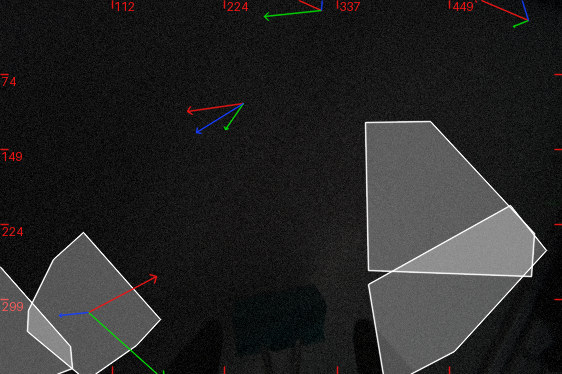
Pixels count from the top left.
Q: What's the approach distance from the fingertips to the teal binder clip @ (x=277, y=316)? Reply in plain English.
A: The forward distance from the fingertips along the gripper's pointing direction to the teal binder clip @ (x=277, y=316) is 0.9 cm.
